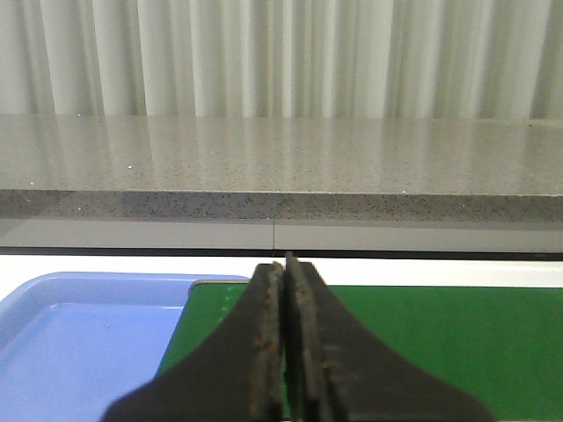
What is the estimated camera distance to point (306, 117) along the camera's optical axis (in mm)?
1131

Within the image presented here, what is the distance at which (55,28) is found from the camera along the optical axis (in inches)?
42.25

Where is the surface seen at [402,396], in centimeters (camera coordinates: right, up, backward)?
(1.7, -2.9, -6.0)

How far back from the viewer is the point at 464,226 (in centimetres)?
57.5

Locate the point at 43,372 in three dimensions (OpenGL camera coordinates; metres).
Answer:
(-0.211, -0.160, -0.384)

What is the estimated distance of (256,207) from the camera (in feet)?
1.878

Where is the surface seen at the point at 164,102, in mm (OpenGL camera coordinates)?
(-308, 232, -1128)

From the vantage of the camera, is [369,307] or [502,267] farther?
[502,267]

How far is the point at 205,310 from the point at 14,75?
1065 millimetres

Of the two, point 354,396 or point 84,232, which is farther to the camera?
point 84,232

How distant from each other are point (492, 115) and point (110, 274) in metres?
0.971

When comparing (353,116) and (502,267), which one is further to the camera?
(353,116)

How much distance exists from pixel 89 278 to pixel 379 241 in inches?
14.29

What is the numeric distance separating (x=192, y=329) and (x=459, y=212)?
15.18 inches

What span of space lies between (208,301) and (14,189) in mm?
369

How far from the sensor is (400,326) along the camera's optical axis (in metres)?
0.340

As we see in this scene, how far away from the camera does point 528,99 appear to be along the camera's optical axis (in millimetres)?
1039

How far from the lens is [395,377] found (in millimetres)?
65

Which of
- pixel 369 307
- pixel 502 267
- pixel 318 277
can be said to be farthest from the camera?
pixel 502 267

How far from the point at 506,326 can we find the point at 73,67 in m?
1.136

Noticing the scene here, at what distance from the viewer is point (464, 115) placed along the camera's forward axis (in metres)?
1.073

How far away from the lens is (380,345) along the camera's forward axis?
0.075 meters

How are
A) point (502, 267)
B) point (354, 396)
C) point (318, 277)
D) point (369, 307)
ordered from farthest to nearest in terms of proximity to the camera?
point (502, 267) → point (369, 307) → point (318, 277) → point (354, 396)
